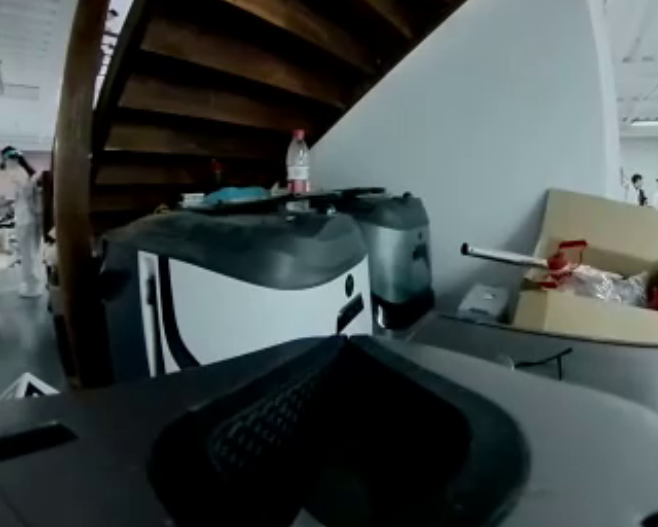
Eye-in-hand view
- measured depth of the spot at pixel column 155, row 295 (m): 0.64
- distant one of the spot at pixel column 587, row 350, the spot at pixel column 401, row 330: spot at pixel column 401, row 330
- the spot at pixel column 389, row 60 depth value (m): 1.41
- closer to viewer the spot at pixel column 212, row 320 vs the spot at pixel column 381, row 252: spot at pixel column 212, row 320
- the spot at pixel column 484, row 110 z distance from camera (m): 1.27
- d(the spot at pixel column 389, row 60, the spot at pixel column 484, row 110) (m): 0.59
